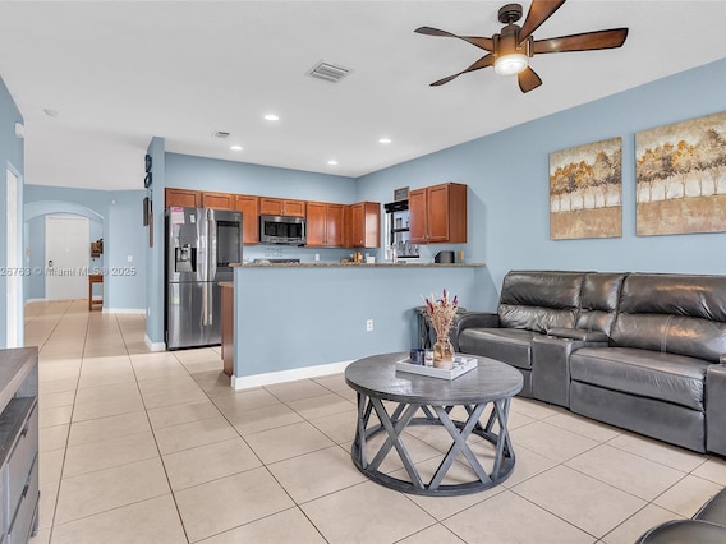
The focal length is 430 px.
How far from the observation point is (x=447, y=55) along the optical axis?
125 inches

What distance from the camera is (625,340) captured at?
10.7 feet

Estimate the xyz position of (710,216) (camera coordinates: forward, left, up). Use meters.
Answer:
(3.21, -2.71, 0.43)

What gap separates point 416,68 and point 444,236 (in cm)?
242

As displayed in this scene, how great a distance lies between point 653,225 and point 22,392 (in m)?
4.37

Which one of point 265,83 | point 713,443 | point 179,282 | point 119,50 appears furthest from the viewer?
point 179,282

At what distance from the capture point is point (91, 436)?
9.46 feet

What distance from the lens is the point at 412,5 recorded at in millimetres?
2564

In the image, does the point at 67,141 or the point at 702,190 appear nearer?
the point at 702,190

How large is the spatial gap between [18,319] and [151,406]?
212cm

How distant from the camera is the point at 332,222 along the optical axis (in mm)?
7459

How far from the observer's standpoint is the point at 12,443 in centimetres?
138

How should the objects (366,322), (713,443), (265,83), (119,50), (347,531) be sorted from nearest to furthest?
(347,531) < (713,443) < (119,50) < (265,83) < (366,322)

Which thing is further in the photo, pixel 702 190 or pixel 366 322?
pixel 366 322

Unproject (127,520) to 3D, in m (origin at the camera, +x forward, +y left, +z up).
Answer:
(1.93, 1.04, -1.10)

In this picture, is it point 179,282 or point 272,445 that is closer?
point 272,445

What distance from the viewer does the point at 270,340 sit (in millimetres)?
3992

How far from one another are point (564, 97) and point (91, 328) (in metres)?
7.84

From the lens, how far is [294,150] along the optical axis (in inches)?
233

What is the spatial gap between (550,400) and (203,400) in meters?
2.80

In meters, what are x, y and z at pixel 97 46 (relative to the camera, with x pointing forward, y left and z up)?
(3.11, 1.88, 1.60)

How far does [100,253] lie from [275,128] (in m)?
8.74

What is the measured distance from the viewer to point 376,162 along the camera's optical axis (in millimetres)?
6669
